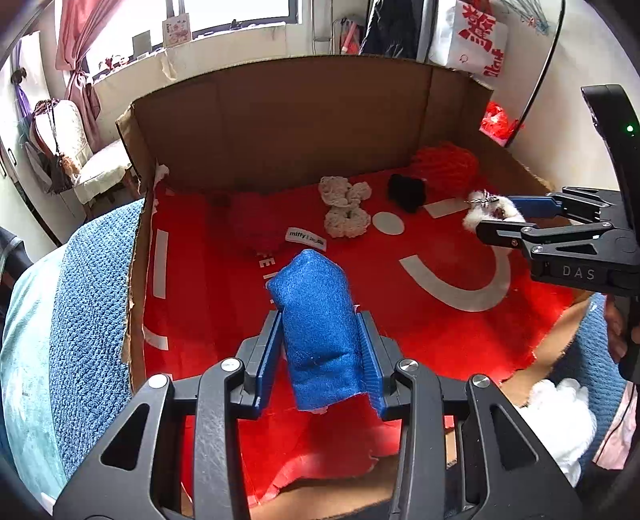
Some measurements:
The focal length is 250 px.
Guess how far the box at pixel (280, 120) is from the lens. Report lengths in cm. Roughly is fine. Return JSON.
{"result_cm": 19}

Depth estimate for point (389, 174), please. Report lengths in cm. Roughly is fine. Return JSON.
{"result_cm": 27}

If you measured from the camera, would point (407, 53) or point (362, 80) be closer? Return JSON.
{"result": "point (362, 80)"}

In this picture, how far from the camera is point (205, 88) in cm? Roughly is fine. Return JSON.
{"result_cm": 14}

Which of point (275, 466) and point (462, 256) is at the front, depth-wise? Return JSON.
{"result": "point (275, 466)"}

How far is the box at pixel (280, 120) away from point (462, 256) in cm? Roughly is fine. Return JSON.
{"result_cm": 21}

